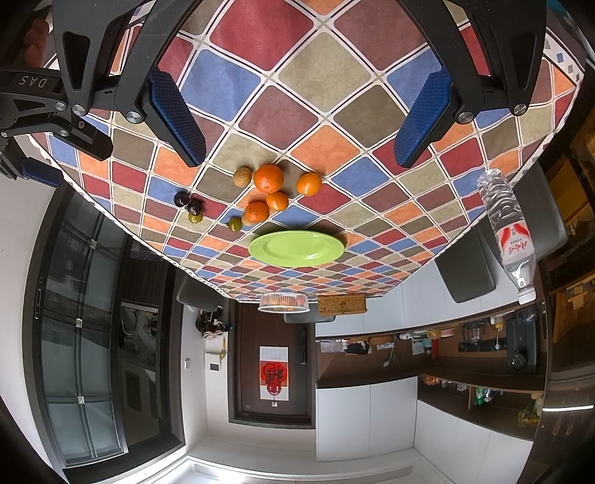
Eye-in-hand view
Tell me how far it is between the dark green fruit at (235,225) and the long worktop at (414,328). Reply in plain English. Roughly 194.3 cm in a straight line.
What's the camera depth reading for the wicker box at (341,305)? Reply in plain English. Its depth is about 112.2 cm.
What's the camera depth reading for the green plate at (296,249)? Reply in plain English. I'd say 55.5 cm.
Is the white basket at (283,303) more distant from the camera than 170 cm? No.
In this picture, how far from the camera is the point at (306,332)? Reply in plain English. Maybe 242.6 cm.
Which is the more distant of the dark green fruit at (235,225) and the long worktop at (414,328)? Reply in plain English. I think the long worktop.
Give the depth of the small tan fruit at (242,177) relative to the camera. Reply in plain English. Looks like 29.1 cm.
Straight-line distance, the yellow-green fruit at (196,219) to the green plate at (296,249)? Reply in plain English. Roughly 25.7 cm.
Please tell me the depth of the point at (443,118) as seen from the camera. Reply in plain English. I'd estimate 6.5 cm.
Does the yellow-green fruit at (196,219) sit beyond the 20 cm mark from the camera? Yes.
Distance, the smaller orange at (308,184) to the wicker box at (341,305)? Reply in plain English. Approximately 95.2 cm.
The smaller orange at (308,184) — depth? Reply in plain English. Around 30.4 cm.
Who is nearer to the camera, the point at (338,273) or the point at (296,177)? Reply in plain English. The point at (296,177) is the nearer one.
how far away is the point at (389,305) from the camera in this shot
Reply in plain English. 205.5 cm, roughly.
